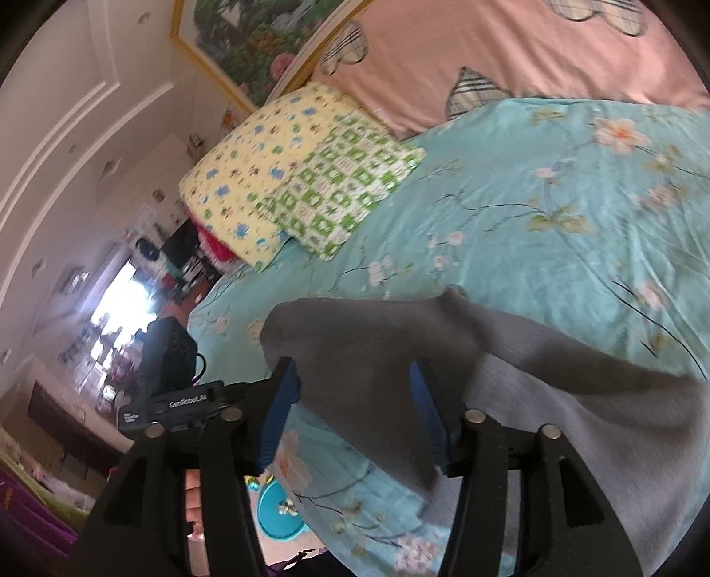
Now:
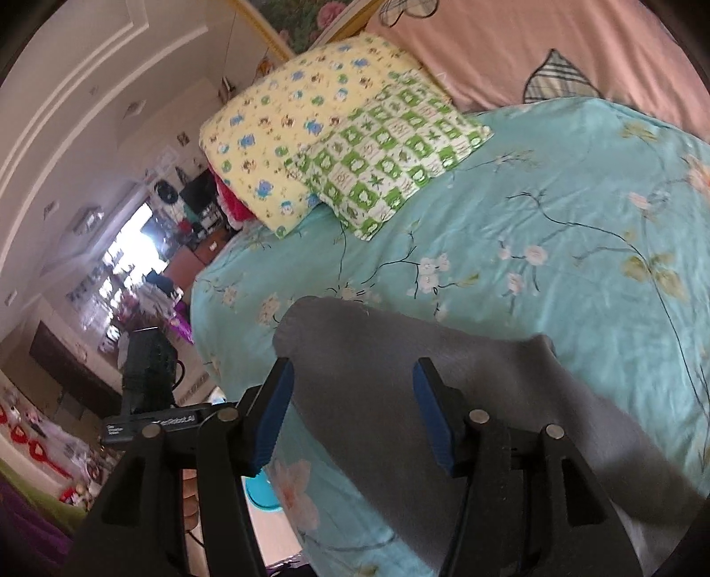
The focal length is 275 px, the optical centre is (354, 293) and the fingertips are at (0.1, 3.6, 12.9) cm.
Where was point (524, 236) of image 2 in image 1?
[447, 227]
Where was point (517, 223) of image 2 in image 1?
[441, 219]
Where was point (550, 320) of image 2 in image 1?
[467, 279]
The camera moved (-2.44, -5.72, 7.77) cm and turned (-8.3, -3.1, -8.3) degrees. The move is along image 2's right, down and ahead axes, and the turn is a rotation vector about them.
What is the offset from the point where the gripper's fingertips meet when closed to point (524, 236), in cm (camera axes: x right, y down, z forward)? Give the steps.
Same point in image 1: (447, 227)
Lens distortion: too large to triangulate
Depth: about 24.8 cm
Right of the camera: about 18.3 cm
Down from the camera: about -6.1 cm
From the fingertips = (right, down, depth) - fingertips = (18.3, -6.1, 24.8) - (0.1, 3.6, 12.9) = (18.2, -9.7, 11.9) cm
Would closing now pinch that exact spot? no
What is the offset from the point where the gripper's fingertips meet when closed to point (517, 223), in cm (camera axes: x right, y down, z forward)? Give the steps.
Same point in image 1: (441, 219)
Lens distortion: too large to triangulate
Depth: about 26.4 cm
Right of the camera: about 18.5 cm
Down from the camera: about -8.0 cm
From the fingertips = (right, down, depth) - fingertips = (18.5, -8.0, 26.4) - (0.1, 3.6, 12.9) = (18.4, -11.6, 13.5) cm
Would closing now pinch that exact spot? no
